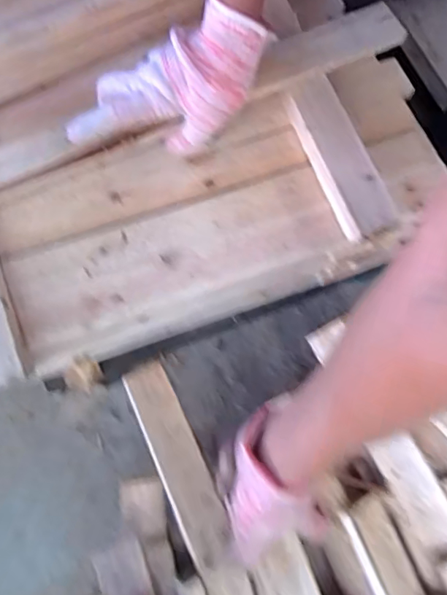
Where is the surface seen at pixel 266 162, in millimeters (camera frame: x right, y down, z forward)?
(41, -128, 469)

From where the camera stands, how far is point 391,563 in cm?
45.2

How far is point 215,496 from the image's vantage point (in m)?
0.493

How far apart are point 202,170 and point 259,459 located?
25.2cm

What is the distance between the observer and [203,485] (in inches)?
19.51

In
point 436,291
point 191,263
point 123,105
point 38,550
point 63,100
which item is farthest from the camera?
point 38,550

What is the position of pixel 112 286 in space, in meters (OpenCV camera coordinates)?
(-0.094, -0.011, 0.433)

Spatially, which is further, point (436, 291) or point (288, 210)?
point (288, 210)

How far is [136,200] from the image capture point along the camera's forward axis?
1.496 ft

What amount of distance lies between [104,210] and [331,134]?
21.6 centimetres

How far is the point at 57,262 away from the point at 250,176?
0.622 ft

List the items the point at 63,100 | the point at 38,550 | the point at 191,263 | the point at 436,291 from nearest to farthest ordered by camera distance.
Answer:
the point at 436,291, the point at 191,263, the point at 63,100, the point at 38,550

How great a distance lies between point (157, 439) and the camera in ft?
1.665

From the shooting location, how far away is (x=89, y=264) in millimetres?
436

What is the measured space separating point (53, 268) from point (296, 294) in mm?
315

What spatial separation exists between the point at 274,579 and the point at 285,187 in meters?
0.339

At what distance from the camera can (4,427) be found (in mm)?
716

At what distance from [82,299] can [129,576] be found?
0.246m

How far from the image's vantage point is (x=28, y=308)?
421 mm

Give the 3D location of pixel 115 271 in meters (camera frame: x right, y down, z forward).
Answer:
(-0.092, -0.023, 0.436)

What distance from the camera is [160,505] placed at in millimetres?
515

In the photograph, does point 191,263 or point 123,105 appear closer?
point 123,105
